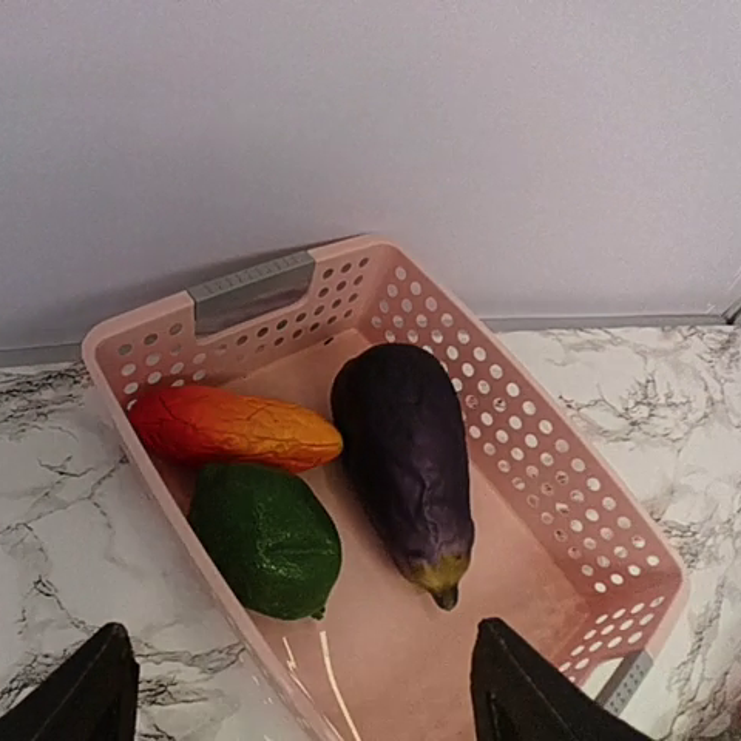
If a robot correctly reported which side of the purple eggplant the dark green fruit at (264, 537) is on, what did it report, right or left?
left

If the robot exchanged the positions of the dark green fruit at (264, 537) and the purple eggplant, would the dark green fruit at (264, 537) appear on the right or left of the purple eggplant?
right

Suppose another picture is butted against this photo's right edge. Is the pink basket at (575, 510) nearer that shared border than the opposite edge?
yes

From the camera's own point of view, is the pink basket at (575, 510) toward its right or left?
right

